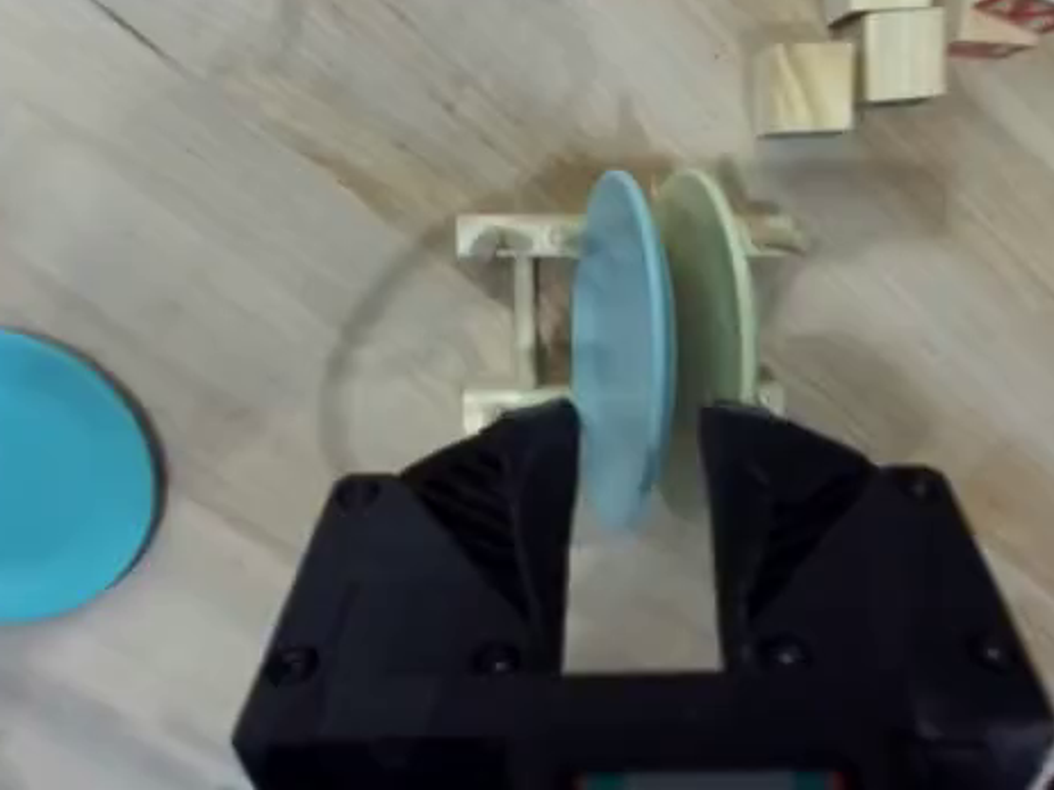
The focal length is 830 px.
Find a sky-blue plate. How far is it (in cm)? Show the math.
Location: (23, 449)
Opposite edges: (27, 335), (27, 620)
Size in the image = 620 − 335 = 285 px
Real size ≈ 11.1 cm
Depth = focal length × real size / size in the image = 830 × 11.1 / 285 = 32.3 cm
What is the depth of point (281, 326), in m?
0.317
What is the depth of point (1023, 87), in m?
0.332
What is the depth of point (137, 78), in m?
0.293
